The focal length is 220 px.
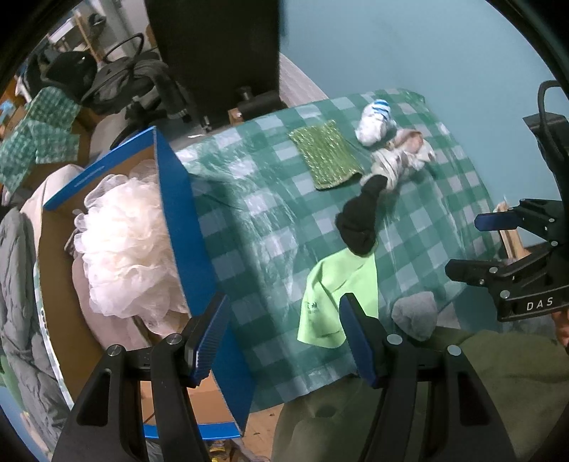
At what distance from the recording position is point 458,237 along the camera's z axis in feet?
0.887

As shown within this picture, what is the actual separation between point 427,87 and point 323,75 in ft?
1.449

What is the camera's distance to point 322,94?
69.4cm

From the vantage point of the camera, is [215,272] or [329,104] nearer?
[215,272]

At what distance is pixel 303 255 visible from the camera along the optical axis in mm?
265

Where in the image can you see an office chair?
[213, 53]

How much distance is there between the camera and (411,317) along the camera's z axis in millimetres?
217

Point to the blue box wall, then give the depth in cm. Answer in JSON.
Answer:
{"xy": [185, 220], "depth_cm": 21.1}

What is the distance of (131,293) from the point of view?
15.9 centimetres

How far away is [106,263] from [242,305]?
161mm

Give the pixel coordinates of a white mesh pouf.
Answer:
(121, 242)

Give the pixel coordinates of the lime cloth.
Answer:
(335,297)

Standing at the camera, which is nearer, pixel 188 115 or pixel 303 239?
pixel 303 239

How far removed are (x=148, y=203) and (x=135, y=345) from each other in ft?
0.601

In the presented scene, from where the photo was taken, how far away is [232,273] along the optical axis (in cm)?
25.9

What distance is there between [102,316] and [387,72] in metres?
0.730

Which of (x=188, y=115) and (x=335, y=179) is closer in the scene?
(x=335, y=179)

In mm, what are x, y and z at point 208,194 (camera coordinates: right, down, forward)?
(-101, -61, 280)

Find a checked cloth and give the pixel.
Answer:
(39, 135)

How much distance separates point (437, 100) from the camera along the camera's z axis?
0.300m

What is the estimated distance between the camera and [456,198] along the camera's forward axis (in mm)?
285

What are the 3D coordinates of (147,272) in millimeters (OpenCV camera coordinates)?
(-119, 29, 164)
